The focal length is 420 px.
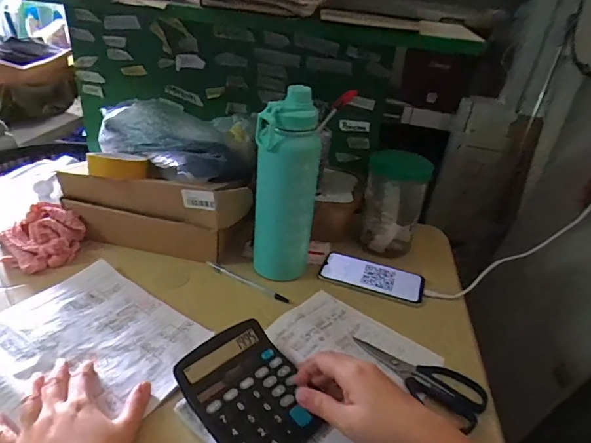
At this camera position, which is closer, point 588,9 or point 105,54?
point 105,54

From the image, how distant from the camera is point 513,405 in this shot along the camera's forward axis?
1392 mm

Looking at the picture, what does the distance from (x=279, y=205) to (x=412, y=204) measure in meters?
0.227

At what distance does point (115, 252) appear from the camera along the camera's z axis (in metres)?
0.665

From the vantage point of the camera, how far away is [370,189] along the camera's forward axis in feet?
2.277

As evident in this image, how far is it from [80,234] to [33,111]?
980mm

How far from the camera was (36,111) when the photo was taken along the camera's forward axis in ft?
4.579

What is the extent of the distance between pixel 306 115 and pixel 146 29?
39.8cm

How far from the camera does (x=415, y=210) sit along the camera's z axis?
0.667m

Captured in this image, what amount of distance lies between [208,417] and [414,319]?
31.0cm

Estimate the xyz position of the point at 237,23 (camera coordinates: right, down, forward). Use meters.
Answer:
(-0.098, -0.335, 0.707)

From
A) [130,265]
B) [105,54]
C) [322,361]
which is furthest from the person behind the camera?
[105,54]

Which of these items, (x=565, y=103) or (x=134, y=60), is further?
(x=565, y=103)

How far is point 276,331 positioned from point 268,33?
0.488m

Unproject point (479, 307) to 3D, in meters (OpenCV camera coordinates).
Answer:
(0.579, 0.272, 1.319)

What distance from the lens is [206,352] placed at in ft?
1.539

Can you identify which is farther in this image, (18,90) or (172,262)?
(18,90)

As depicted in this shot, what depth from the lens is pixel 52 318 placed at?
1.722ft

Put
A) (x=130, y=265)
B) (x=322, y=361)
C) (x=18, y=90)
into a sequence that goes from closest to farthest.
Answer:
1. (x=322, y=361)
2. (x=130, y=265)
3. (x=18, y=90)

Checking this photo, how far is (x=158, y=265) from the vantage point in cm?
66.0

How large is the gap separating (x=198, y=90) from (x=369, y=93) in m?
0.315

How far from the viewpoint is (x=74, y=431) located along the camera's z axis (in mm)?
379

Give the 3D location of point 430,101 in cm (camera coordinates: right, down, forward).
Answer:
(53.4, -47.7, 165.8)
